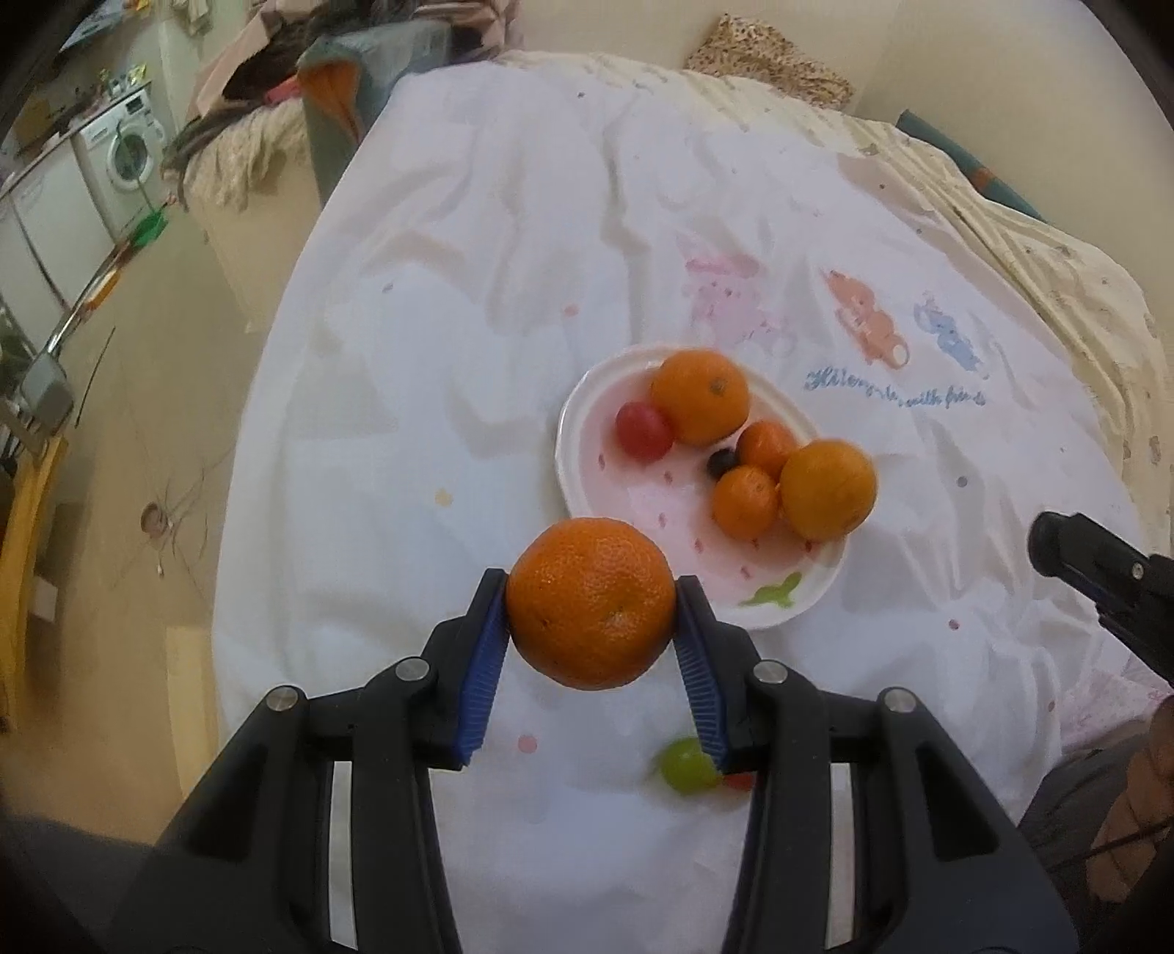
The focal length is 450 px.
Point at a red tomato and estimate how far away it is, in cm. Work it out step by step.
Position in the image: (642, 430)
Edge pixels: (618, 411), (664, 456)
Apparent size = sqrt((664 - 618)^2 + (456 - 411)^2) = 64 px
True size ≈ 3.9 cm
Depth = focal length * true size / apparent size = 450 * 3.9 / 64 = 27.4 cm
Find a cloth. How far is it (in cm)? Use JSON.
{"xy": [513, 293], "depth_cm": 32.0}
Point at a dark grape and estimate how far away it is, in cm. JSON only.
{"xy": [722, 461], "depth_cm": 27.7}
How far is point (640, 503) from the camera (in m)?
0.267
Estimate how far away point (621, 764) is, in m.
0.185
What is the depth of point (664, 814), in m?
0.171
